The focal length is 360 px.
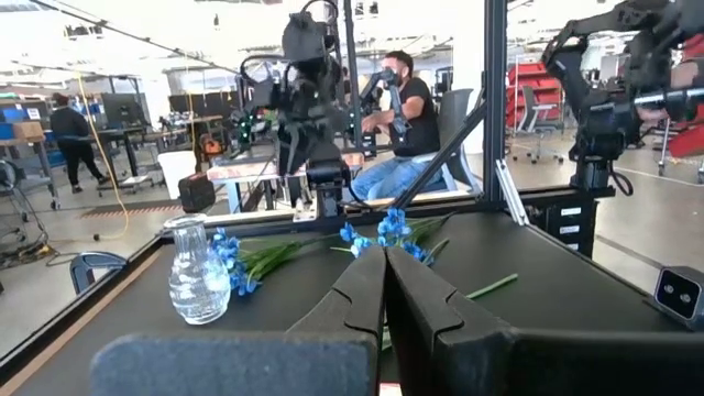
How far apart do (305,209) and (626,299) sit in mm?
592

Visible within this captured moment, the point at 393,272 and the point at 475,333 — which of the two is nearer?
the point at 475,333

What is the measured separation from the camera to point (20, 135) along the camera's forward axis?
12.752 feet

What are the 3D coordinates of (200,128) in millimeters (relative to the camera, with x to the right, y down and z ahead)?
(-1946, -929, 4494)

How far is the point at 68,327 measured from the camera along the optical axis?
1.553 feet

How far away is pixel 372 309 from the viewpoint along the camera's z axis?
0.215ft

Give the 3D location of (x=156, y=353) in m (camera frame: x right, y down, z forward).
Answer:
(-0.019, 0.015, 0.034)

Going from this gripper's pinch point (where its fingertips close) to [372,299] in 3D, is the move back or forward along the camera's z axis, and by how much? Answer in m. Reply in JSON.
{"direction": "back", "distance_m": 0.040}

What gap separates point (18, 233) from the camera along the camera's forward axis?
11.393ft

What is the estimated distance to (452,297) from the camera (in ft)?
0.232

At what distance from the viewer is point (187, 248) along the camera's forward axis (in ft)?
1.414

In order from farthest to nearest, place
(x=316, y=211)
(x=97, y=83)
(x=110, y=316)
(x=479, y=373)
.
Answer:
1. (x=97, y=83)
2. (x=316, y=211)
3. (x=110, y=316)
4. (x=479, y=373)

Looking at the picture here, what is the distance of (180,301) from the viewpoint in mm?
431

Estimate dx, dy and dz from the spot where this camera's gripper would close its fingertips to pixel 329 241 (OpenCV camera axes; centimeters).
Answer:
(-5.7, 5.6, 56.4)

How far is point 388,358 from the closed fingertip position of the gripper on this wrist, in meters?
0.290

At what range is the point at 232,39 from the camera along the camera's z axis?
4.204 metres

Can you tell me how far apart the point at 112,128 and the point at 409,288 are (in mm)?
5473

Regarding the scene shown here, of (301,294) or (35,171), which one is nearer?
(301,294)

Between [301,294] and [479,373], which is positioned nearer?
[479,373]

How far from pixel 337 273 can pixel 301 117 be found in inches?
9.61

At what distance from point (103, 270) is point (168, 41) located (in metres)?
4.487

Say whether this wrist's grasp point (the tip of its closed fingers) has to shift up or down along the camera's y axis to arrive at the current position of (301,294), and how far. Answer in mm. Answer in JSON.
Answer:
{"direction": "down", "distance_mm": 111}

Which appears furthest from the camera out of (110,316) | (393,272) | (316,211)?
(316,211)

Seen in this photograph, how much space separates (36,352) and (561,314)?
0.620 m

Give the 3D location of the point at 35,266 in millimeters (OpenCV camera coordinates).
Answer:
(-2752, 563, 3044)

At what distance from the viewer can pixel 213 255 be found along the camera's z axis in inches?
18.09

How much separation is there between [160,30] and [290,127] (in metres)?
4.635
